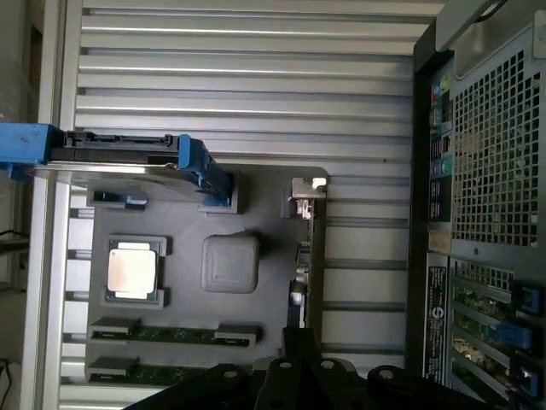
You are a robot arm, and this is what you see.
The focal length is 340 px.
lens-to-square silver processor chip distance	11.8 inches
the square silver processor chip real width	1.7 inches
